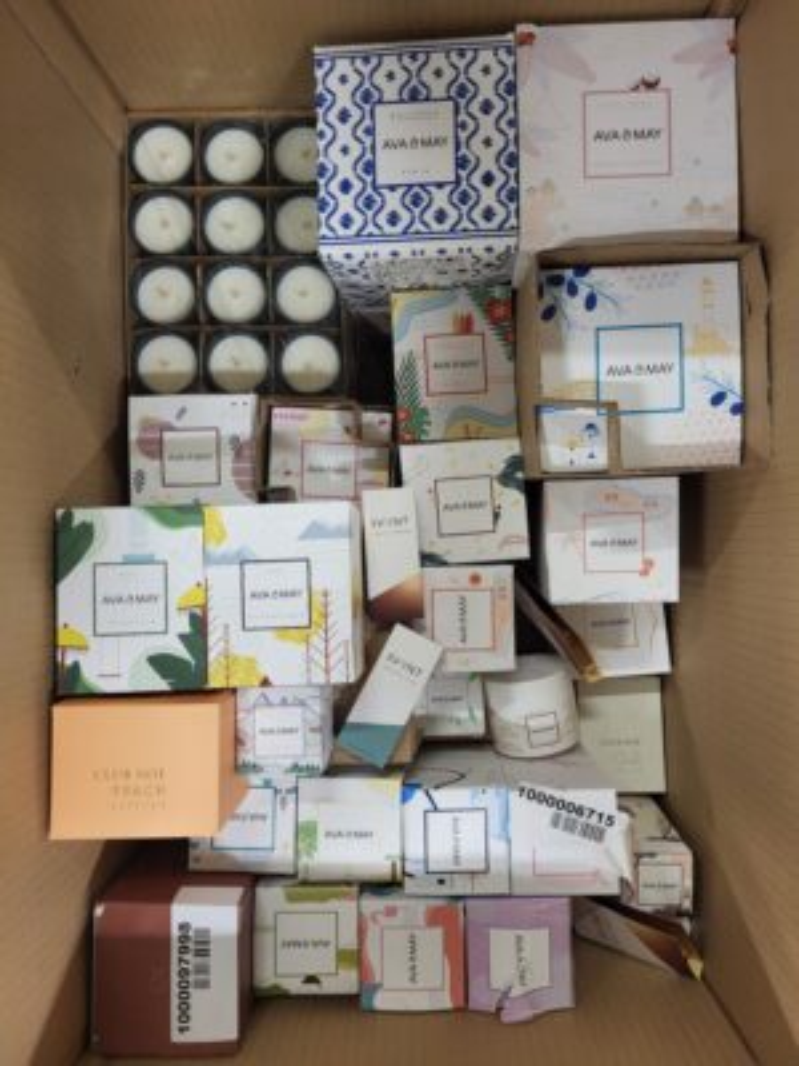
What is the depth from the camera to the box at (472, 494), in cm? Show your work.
Edges: (401, 482), (524, 482)
Actual size across the line of sight ≈ 8.7 cm
Size in pixels = 524 - 401 = 123 px
Focal length ≈ 800 px
Distance from the camera = focal length · actual size / size in pixels = 800 · 8.7 / 123 = 56.6 cm
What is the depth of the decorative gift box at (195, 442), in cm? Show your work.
Edges: (127, 449), (261, 449)
Actual size across the line of sight ≈ 9.4 cm
Size in pixels = 261 - 127 = 134 px
Distance from the camera = focal length · actual size / size in pixels = 800 · 9.4 / 134 = 56.1 cm
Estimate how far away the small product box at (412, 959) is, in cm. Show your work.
Edges: (398, 890), (398, 1013)
Actual size across the line of sight ≈ 8.1 cm
Size in pixels = 1013 - 890 = 123 px
Distance from the camera = focal length · actual size / size in pixels = 800 · 8.1 / 123 = 52.7 cm
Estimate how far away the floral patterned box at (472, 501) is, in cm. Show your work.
Edges: (401, 483), (524, 483)
Actual size across the line of sight ≈ 8.7 cm
Size in pixels = 524 - 401 = 123 px
Distance from the camera = focal length · actual size / size in pixels = 800 · 8.7 / 123 = 56.6 cm
